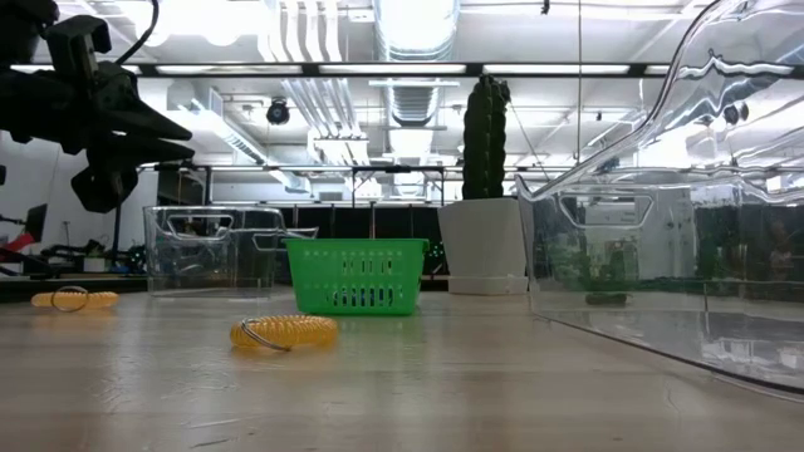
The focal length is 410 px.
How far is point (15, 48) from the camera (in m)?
0.379
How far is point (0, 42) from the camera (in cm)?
36.9
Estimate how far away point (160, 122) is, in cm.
39.4
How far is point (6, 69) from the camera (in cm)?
36.6
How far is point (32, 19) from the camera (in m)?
0.377
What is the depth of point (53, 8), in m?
0.395
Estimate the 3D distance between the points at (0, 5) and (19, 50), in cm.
3.9
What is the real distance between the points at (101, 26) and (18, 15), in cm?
9.7
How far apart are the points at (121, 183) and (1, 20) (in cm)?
17.2
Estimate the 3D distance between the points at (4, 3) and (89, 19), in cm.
9.0
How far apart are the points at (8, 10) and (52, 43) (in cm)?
10.6
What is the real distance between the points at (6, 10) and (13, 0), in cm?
1.1
